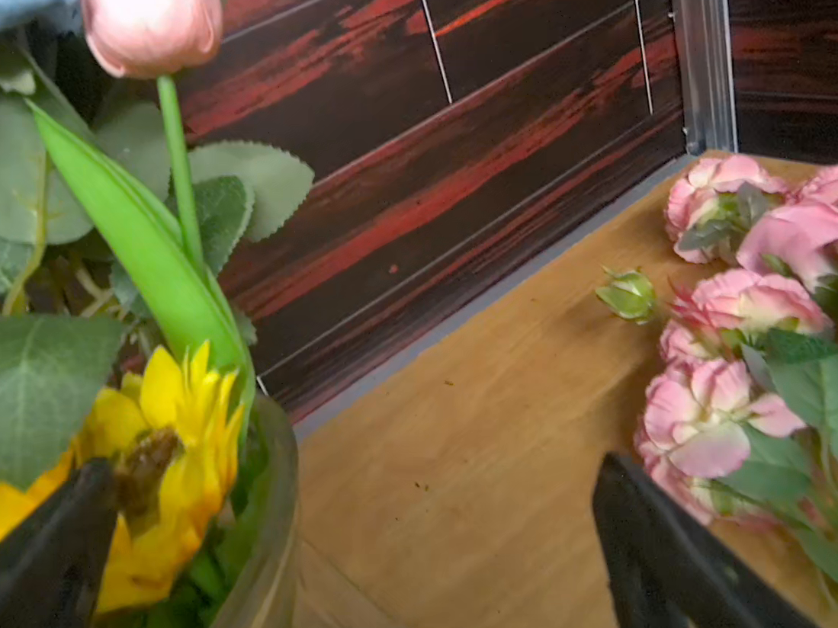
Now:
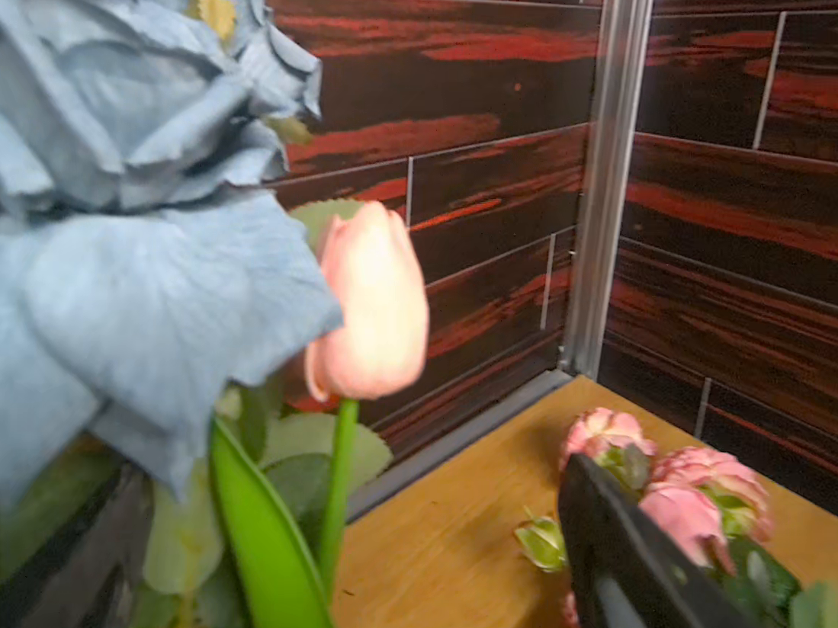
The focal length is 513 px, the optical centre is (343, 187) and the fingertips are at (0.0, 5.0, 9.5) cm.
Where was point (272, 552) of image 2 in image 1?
[112, 206]
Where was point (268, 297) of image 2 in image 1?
out of view
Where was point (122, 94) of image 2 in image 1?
out of view
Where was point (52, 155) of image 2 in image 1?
out of view
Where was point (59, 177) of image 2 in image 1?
out of view
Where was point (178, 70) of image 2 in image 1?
out of view
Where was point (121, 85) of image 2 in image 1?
out of view
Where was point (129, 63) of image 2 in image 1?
out of view
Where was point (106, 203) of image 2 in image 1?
out of view
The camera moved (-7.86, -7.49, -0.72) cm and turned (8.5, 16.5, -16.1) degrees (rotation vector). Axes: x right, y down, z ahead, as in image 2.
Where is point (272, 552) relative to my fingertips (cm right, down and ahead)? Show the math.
Match in image 1: (112, 206)
Lens distortion: small
With the camera's turn undone = (112, 206) rotated by (-8.5, -16.5, 16.1) degrees = (-107, 191)
Shift in x = -107 - 272 = -379 px
Pixels from centre = -107 - 343 = -450 px
Depth = (focal length * move right - pixels from centre * move ahead) / shift = (513 * (-7.86) - (-450) * (-0.72)) / (-379) = (-4032.18 - 324) / (-379) = -4356.18 / (-379) = 11.5 cm
Right of the camera: about -1.6 cm
Down from the camera: about 7.7 cm
From the fingertips = (right, down, depth) - fingertips = (-1.6, 7.7, 11.5) - (0.0, 5.0, 9.5) = (-1.6, 2.7, 2.0) cm
Between the fingers? no
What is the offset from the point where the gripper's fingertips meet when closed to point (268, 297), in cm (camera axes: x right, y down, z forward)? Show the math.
Match in image 1: out of view, so can't triangulate
Depth by eye: about 9.8 cm
Right of the camera = (x - centre x) * depth / focal length = (268 - 343) * 9.8 / 513 = -1.4 cm
Down from the camera = (y - centre y) * depth / focal length = (297 - 187) * 9.8 / 513 = 2.1 cm
From the fingertips = (right, down, depth) - fingertips = (-1.4, 2.1, 9.8) - (0.0, 5.0, 9.5) = (-1.4, -2.9, 0.3) cm
Between the fingers? no
